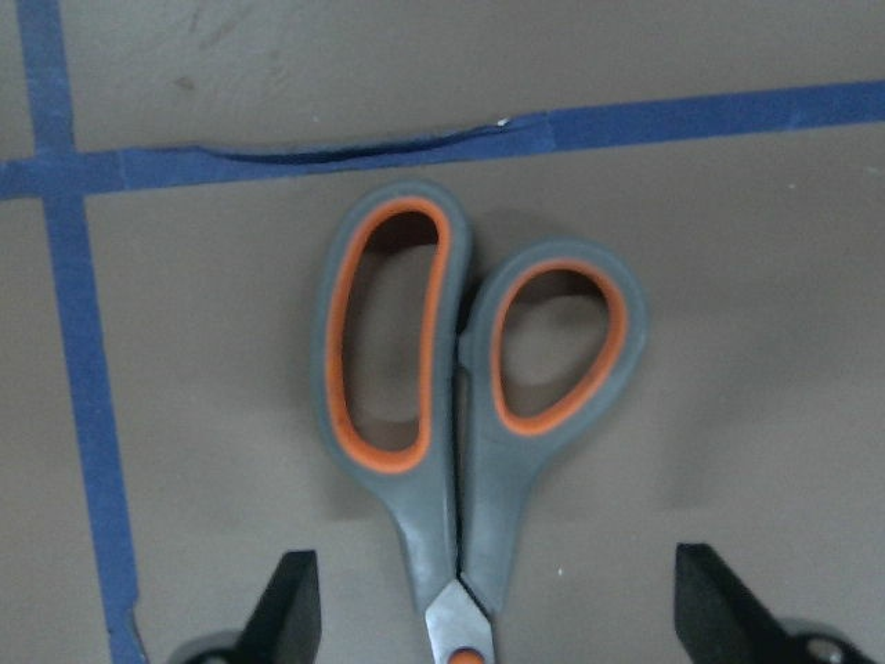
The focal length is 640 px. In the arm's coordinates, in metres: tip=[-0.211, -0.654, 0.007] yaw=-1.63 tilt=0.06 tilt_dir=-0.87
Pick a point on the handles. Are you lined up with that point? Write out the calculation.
Handles: pixel (477, 429)
Where the gripper would land: (493, 565)
Gap right in the picture ≈ -0.004 m
Gap up in the picture ≈ 0.035 m
Picture right, in the arm's axes = (cos(yaw), sin(yaw)) = (cos(-1.63), sin(-1.63)) = (-0.059, -0.998)
Picture up, in the arm's axes = (-sin(yaw), cos(yaw)) = (0.998, -0.059)
Move = gap right · picture right + gap up · picture up = -0.004 · (-0.059, -0.998) + 0.035 · (0.998, -0.059) = (0.035, 0.002) m
Target = tip + move = (-0.211, -0.654) + (0.035, 0.002) = (-0.176, -0.652) m
Length of the move = √(0.035² + 0.002²) = 0.035 m
Lined up (within 0.02 m)? 0.035 ≥ 0.02, so no
